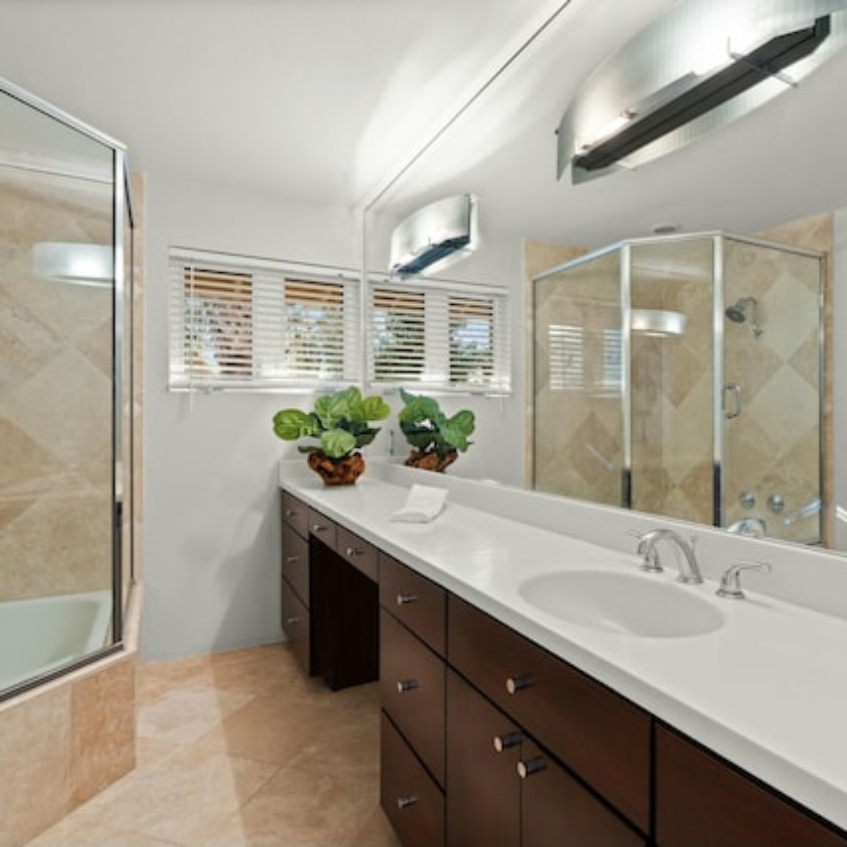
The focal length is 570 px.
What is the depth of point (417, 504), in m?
1.88
